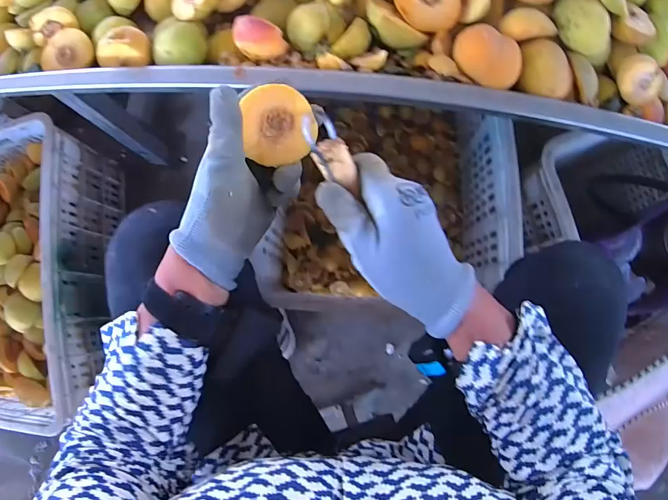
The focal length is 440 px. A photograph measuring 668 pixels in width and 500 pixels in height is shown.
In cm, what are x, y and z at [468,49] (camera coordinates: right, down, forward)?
(13.1, -17.8, 35.9)

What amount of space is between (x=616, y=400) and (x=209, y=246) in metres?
0.581

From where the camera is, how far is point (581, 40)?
347mm

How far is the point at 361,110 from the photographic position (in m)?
0.788

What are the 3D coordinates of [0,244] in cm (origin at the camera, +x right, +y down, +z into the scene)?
(-52.6, 0.3, 54.7)

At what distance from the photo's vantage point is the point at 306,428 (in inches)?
19.38

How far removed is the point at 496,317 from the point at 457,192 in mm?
509

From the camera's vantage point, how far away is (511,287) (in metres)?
0.393

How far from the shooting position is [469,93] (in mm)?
369

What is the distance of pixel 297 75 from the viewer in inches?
14.65

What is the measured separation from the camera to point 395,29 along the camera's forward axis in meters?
0.359

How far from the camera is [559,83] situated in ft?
1.201

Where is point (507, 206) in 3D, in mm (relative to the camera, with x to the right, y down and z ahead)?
(227, -51, 533)

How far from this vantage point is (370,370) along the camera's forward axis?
2.469 feet

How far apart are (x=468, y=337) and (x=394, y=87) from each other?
22.0 cm
